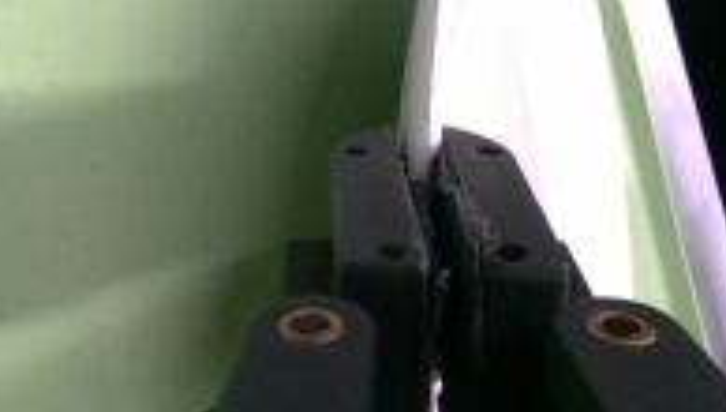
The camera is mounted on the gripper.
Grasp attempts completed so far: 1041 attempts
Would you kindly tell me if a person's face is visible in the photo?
No, there isn't one.
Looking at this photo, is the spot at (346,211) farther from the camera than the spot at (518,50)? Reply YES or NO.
NO.
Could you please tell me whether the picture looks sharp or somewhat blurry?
Somewhat blurry
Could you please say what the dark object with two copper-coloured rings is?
It is a gripper with black jaws.
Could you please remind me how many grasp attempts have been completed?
1041 attempts
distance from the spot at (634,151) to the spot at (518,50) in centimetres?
16.6
